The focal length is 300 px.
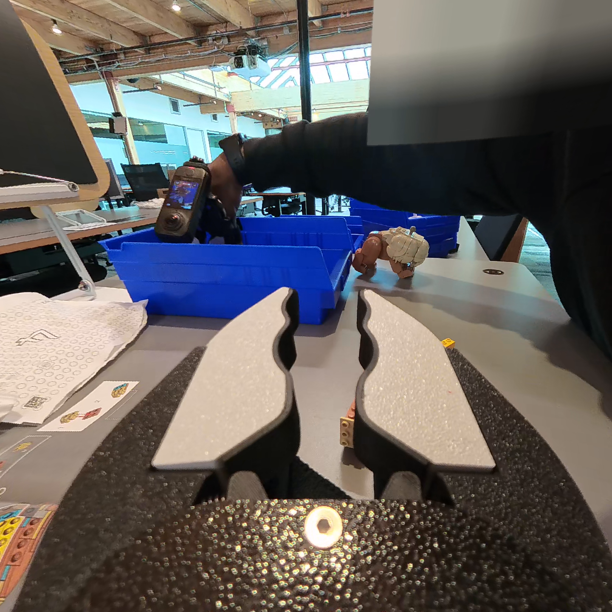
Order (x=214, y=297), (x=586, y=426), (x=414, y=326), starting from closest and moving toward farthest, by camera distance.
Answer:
(x=414, y=326)
(x=586, y=426)
(x=214, y=297)

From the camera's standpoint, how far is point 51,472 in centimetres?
19.9

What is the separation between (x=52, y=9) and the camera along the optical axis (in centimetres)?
484.4

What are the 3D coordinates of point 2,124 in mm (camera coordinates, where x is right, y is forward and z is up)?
(-377, 424, 226)

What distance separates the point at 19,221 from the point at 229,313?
2.395 meters

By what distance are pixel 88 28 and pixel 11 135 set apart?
22.954 ft

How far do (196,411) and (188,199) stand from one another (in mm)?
395

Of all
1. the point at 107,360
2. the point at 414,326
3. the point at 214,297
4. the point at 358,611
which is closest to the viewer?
the point at 358,611

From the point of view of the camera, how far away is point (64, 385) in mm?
292

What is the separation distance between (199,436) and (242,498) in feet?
0.059

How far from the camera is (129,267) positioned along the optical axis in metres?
0.410

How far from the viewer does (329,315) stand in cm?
41.3

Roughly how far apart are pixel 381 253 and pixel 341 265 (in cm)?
13.6

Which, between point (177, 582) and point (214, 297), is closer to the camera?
point (177, 582)

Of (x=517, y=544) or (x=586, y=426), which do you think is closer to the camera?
(x=517, y=544)

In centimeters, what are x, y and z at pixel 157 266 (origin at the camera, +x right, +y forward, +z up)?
(-18.3, 39.9, 4.8)

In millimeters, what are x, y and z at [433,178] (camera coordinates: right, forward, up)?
(158, 368, 154)

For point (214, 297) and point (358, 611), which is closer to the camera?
point (358, 611)

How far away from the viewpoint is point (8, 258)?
4.750ft

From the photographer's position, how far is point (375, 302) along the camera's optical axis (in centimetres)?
11.3

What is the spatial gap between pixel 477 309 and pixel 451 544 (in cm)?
42.5

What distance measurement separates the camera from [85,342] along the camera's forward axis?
1.109 feet

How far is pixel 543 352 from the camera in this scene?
30.1 cm
